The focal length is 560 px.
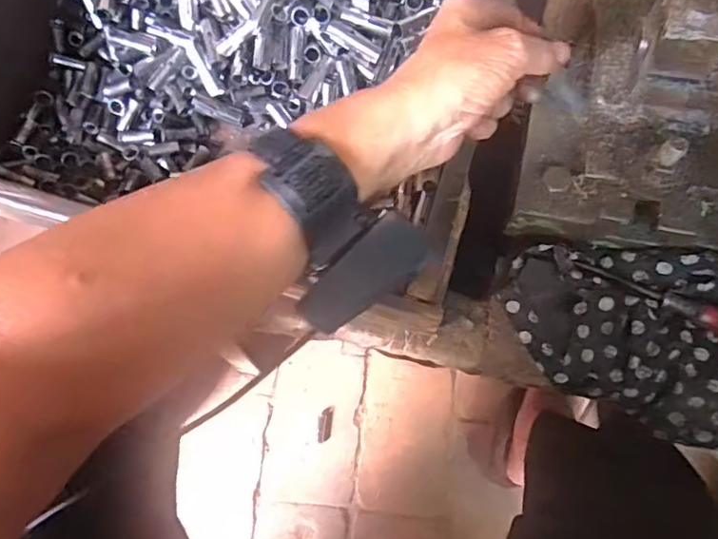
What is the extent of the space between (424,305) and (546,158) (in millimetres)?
136

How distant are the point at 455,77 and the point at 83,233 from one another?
0.599 feet

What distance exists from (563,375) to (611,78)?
0.20m

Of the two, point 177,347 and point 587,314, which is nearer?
point 177,347

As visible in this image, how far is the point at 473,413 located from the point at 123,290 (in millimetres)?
590

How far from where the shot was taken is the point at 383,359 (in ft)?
2.46

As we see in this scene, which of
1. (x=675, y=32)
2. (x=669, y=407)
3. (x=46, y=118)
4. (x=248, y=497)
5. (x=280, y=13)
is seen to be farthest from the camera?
(x=248, y=497)

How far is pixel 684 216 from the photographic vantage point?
0.34 meters

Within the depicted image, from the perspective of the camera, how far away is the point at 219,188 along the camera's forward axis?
245 millimetres

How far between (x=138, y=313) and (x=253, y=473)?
55.5cm

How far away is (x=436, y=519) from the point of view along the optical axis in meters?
0.70

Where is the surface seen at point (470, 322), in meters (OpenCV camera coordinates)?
(0.077, 0.037, 0.385)

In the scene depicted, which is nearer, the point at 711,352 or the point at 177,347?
the point at 177,347

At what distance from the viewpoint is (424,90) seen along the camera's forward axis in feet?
0.89

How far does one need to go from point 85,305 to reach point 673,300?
0.34 metres

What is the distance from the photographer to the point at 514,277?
0.38 m

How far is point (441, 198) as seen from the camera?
364 mm

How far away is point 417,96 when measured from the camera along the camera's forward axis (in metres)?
0.27

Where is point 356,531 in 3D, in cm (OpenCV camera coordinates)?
(-0.2, 32.0, 70.1)

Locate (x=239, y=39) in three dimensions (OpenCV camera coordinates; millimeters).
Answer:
(-86, -167, 402)

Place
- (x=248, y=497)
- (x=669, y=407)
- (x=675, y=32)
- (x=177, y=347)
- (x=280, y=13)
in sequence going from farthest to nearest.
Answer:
(x=248, y=497) > (x=280, y=13) > (x=669, y=407) > (x=675, y=32) > (x=177, y=347)

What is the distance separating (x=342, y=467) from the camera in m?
0.72

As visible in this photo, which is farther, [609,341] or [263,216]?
[609,341]
